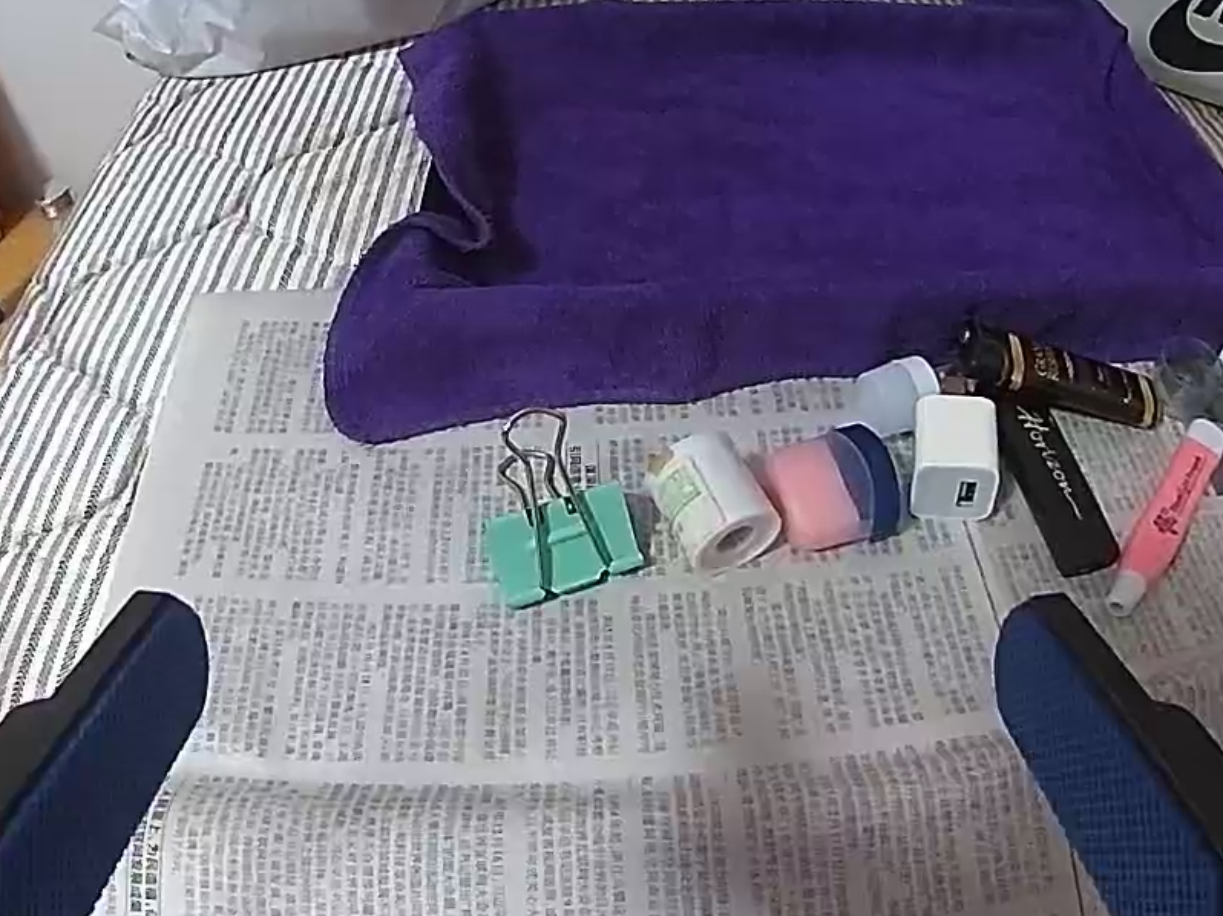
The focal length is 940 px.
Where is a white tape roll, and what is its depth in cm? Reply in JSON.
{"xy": [707, 495], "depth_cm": 25.4}
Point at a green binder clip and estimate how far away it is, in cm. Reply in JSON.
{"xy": [570, 536], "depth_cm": 26.1}
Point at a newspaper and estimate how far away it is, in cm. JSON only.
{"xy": [673, 910], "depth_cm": 19.1}
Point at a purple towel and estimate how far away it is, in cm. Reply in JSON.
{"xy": [673, 198], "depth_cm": 38.0}
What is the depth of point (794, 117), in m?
0.420
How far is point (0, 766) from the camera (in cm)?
6.7
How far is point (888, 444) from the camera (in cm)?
29.6
